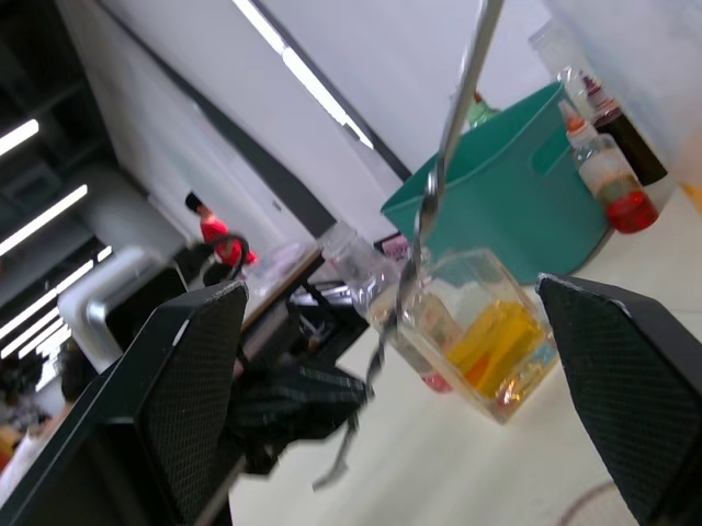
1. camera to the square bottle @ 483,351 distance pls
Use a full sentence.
The square bottle @ 483,351 appears at a camera distance of 34.5 centimetres.
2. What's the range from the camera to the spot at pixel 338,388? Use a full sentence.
In this image, the depth of the spot at pixel 338,388 is roughly 16.2 centimetres.
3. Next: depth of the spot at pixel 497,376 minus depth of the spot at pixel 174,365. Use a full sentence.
The range offset of the spot at pixel 497,376 beyond the spot at pixel 174,365 is 28.4 centimetres.
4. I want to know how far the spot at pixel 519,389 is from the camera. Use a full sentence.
The spot at pixel 519,389 appears at a camera distance of 35.1 centimetres.
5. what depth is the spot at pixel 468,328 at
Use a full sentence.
The z-distance from the camera to the spot at pixel 468,328 is 34.3 centimetres.
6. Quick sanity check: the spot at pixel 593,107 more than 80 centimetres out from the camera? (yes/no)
no
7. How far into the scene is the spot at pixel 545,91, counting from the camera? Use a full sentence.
From the viewpoint of this photo, the spot at pixel 545,91 is 48.9 centimetres away.
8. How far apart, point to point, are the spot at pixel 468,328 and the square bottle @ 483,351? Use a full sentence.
Taking depth into account, the spot at pixel 468,328 and the square bottle @ 483,351 are 2.3 centimetres apart.
